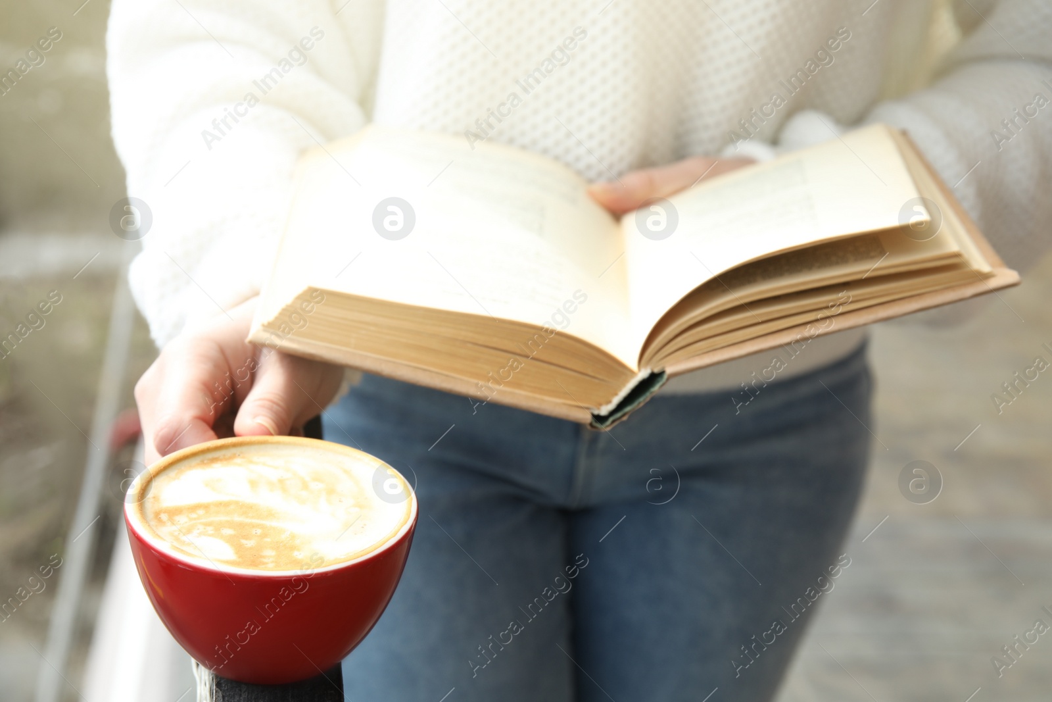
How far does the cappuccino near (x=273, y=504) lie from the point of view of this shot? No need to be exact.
15 in
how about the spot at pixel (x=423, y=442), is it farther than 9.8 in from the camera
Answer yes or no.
yes
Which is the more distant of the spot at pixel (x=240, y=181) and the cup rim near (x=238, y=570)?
the spot at pixel (x=240, y=181)
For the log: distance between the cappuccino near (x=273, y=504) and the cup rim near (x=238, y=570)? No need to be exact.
2 in
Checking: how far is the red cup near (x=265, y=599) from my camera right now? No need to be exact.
13 in
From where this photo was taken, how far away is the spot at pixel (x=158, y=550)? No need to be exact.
13 in
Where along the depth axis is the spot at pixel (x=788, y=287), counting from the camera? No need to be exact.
18 in
